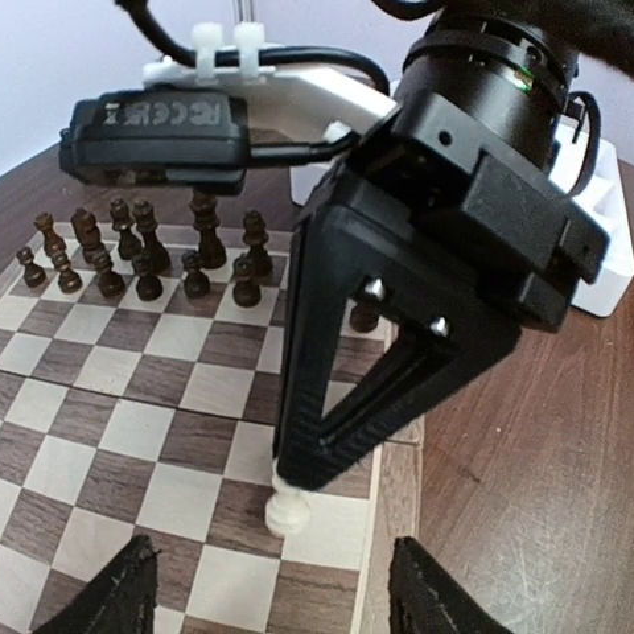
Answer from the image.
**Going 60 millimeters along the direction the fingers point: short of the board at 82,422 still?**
yes

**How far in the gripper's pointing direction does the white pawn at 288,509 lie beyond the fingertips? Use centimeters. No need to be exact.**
5 centimeters

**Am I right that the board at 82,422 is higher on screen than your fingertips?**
yes

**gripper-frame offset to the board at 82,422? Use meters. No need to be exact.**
left by 0.09 meters, then down by 0.04 meters, then forward by 0.10 meters

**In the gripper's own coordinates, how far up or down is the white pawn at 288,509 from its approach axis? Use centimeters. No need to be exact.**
down by 3 centimeters

